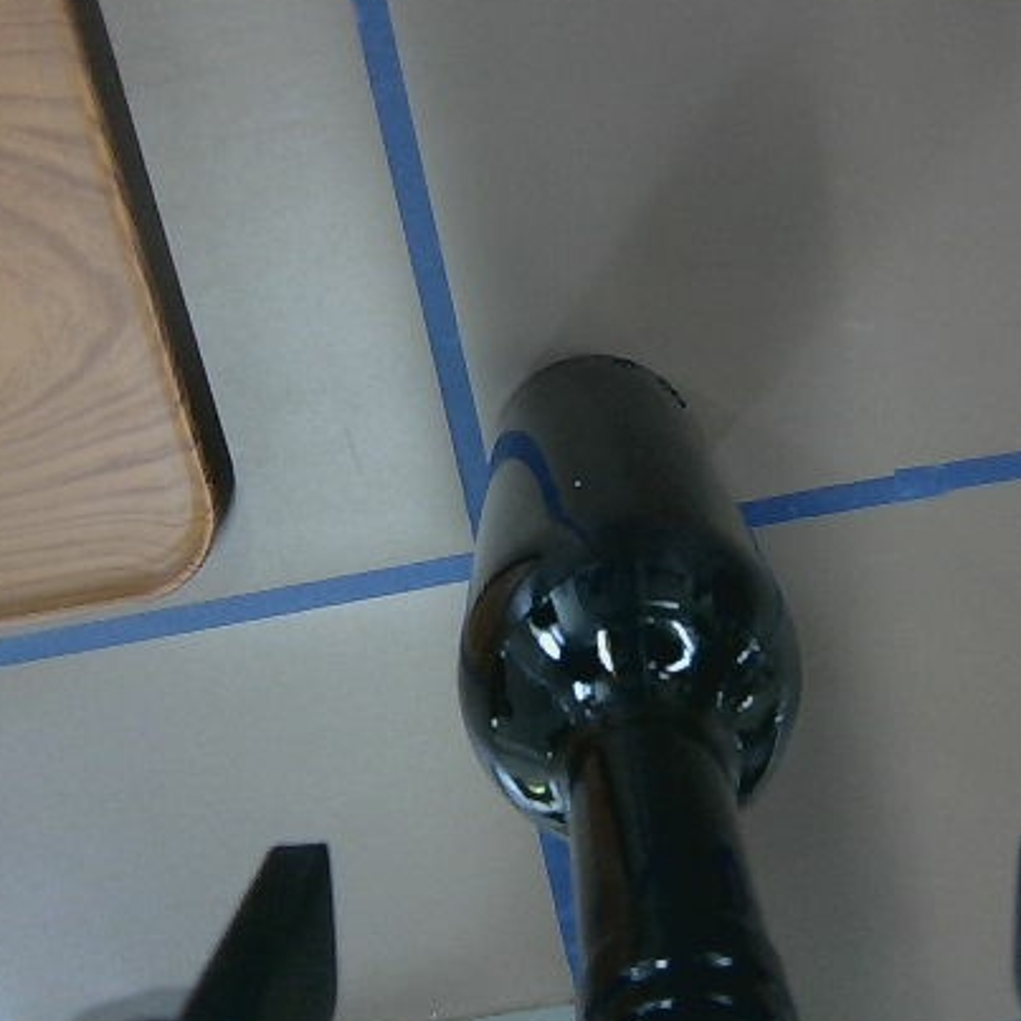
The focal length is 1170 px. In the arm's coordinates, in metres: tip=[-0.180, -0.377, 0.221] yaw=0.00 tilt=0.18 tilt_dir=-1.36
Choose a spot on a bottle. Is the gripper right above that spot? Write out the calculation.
Bottle: at (629, 665)
Going straight down, the gripper lands at: (640, 714)
Offset right in the picture: about -0.001 m
Offset up in the picture: about 0.002 m
Picture right, in the arm's axes = (cos(yaw), sin(yaw)) = (cos(0.00), sin(0.00)) = (1.000, 0.000)
Picture up, in the arm's axes = (-sin(yaw), cos(yaw)) = (0.000, 1.000)
Move = offset right * picture right + offset up * picture up = -0.001 * (1.000, 0.000) + 0.002 * (0.000, 1.000) = (-0.001, 0.002) m
New position = tip + move = (-0.180, -0.377) + (-0.001, 0.002) = (-0.181, -0.375) m
Length of the move = sqrt((-0.001)^2 + 0.002^2) = 0.002 m
Lined up (within 0.02 m)? 0.002 < 0.02, so yes
